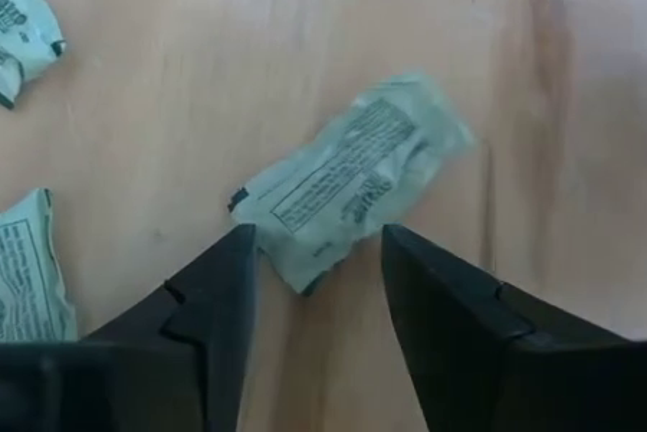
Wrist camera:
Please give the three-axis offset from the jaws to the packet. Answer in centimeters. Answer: Right: 0.6 cm, up: 1.5 cm, forward: 0.7 cm.
